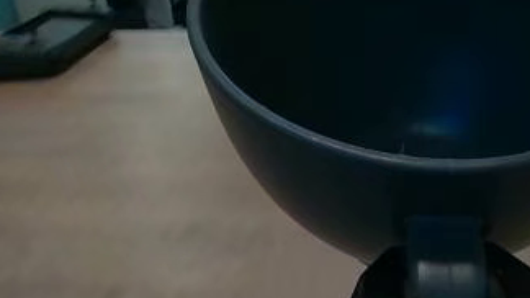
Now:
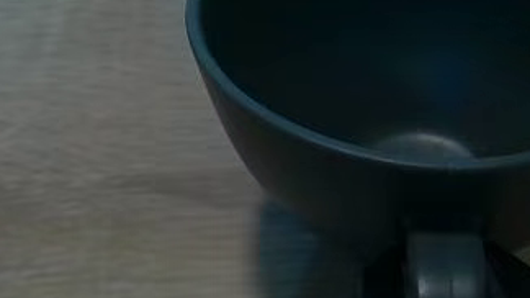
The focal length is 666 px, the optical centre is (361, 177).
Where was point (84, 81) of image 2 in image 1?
hidden
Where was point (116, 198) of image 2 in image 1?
hidden
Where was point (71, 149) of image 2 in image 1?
hidden
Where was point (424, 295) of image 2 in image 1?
on the gripper
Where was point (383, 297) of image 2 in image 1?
on the gripper
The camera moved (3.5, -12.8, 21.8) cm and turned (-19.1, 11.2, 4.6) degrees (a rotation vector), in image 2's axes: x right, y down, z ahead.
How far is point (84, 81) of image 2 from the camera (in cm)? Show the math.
Same point in image 1: hidden, so can't triangulate
Depth ≈ 21.2 cm
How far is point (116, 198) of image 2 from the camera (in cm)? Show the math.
Same point in image 1: hidden, so can't triangulate
Depth ≈ 17.9 cm
